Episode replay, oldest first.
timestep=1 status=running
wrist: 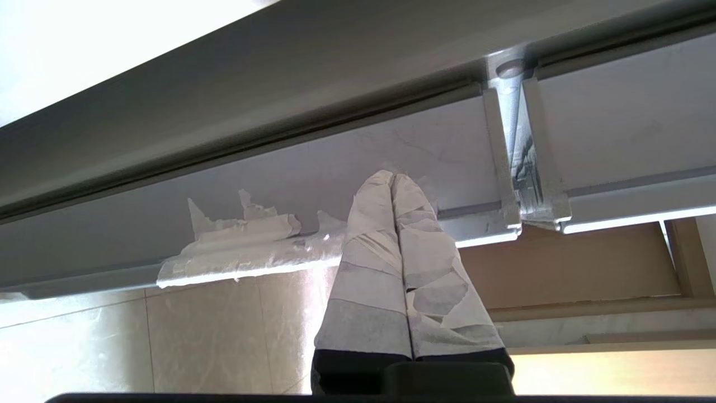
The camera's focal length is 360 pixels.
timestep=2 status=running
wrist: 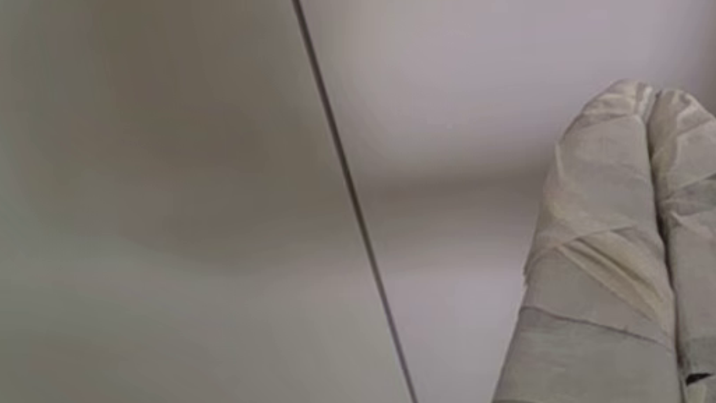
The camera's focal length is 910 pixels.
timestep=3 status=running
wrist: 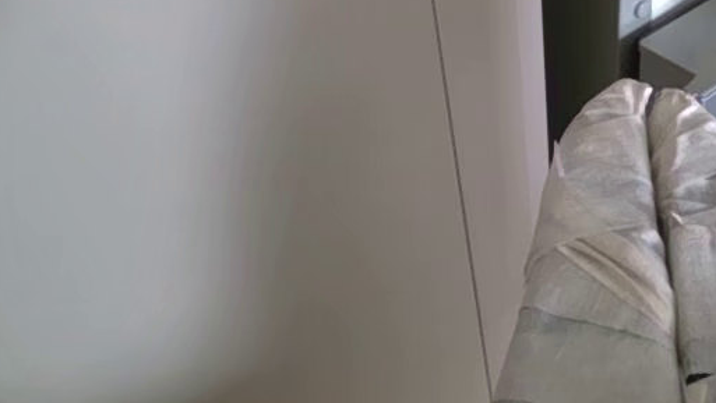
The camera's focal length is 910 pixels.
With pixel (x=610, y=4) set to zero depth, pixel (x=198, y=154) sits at -0.08 m.
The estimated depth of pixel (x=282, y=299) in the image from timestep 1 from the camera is 2.05 m.
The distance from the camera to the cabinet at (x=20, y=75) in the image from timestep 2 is 0.59 m.
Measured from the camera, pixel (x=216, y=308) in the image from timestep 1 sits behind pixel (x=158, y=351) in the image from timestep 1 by 0.29 m.
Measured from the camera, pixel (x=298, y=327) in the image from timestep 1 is 2.14 m away.
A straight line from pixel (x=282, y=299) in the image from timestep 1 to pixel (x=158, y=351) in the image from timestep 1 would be 0.78 m long.
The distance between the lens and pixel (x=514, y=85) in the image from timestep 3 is 0.52 m.
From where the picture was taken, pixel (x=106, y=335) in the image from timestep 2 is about 0.79 m away.
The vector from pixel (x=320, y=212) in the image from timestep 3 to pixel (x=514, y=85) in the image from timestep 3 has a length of 0.13 m.
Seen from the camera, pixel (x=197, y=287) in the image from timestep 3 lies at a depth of 0.47 m.
